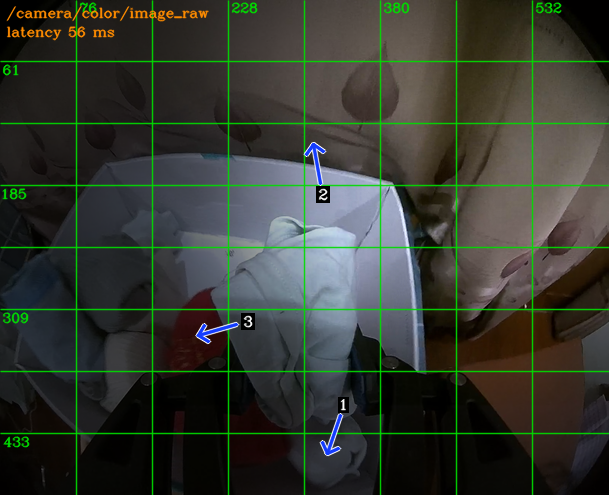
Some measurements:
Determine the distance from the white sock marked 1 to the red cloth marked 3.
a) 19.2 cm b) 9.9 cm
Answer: b
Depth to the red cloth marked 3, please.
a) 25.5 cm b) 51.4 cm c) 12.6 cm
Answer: c
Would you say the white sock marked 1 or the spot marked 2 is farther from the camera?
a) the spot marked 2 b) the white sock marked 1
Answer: a
